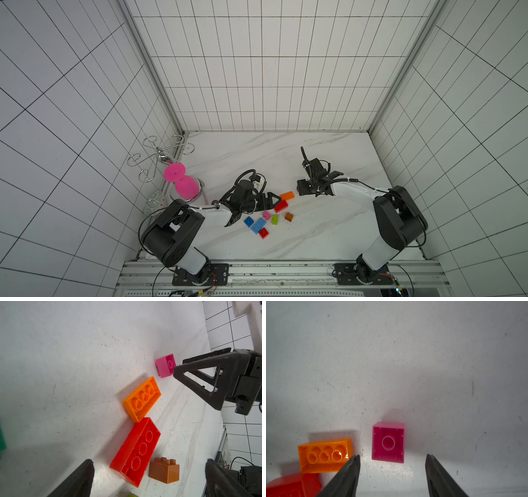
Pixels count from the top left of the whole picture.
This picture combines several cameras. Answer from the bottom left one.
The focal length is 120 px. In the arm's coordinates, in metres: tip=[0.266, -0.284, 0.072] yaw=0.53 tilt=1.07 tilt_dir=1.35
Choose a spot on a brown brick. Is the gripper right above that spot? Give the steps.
Brown brick: pixel (164, 470)
Spot straight below the gripper: (109, 454)
Gap right in the picture ≈ 0.067 m
Gap up in the picture ≈ -0.026 m
Picture right, in the arm's axes = (cos(yaw), sin(yaw)) = (cos(0.53), sin(0.53)) = (0.863, 0.506)
Picture up, in the arm's axes = (-sin(yaw), cos(yaw)) = (-0.506, 0.863)
Move = gap right × picture right + gap up × picture up = 0.067 × (0.863, 0.506) + (-0.026) × (-0.506, 0.863) = (0.071, 0.011) m
Goal = tip + move = (0.266, -0.284) + (0.071, 0.011) = (0.337, -0.273) m
Distance to move = √(0.071² + 0.011²) = 0.072 m
Lined up (within 0.02 m)? 0.072 ≥ 0.02, so no
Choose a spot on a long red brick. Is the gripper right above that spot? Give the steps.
Long red brick: pixel (136, 451)
Spot straight below the gripper: (109, 454)
Gap right in the picture ≈ 0.023 m
Gap up in the picture ≈ 0.002 m
Picture right, in the arm's axes = (cos(yaw), sin(yaw)) = (cos(0.53), sin(0.53)) = (0.863, 0.506)
Picture up, in the arm's axes = (-sin(yaw), cos(yaw)) = (-0.506, 0.863)
Move = gap right × picture right + gap up × picture up = 0.023 × (0.863, 0.506) + 0.002 × (-0.506, 0.863) = (0.019, 0.013) m
Goal = tip + move = (0.266, -0.284) + (0.019, 0.013) = (0.285, -0.271) m
Distance to move = √(0.019² + 0.013²) = 0.023 m
Lined up (within 0.02 m)? 0.023 ≥ 0.02, so no
